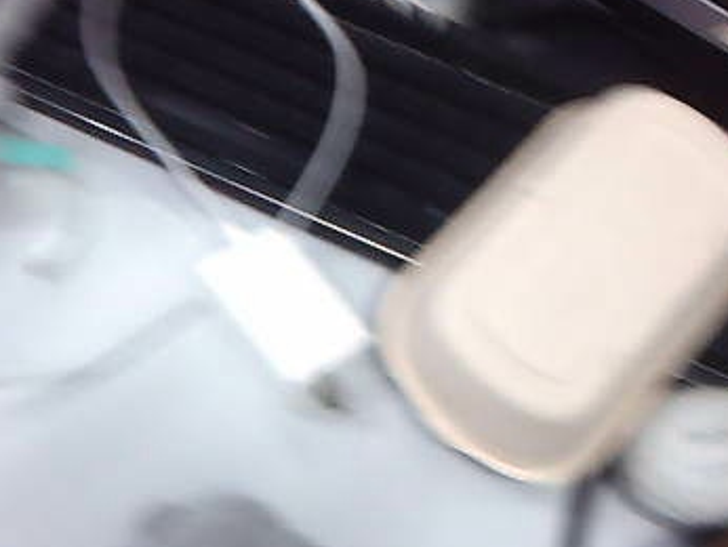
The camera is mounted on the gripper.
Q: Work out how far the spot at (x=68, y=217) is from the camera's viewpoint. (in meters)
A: 0.457 m
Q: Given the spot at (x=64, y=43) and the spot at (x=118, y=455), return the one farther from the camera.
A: the spot at (x=64, y=43)
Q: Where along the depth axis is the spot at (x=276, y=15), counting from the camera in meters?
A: 0.488 m
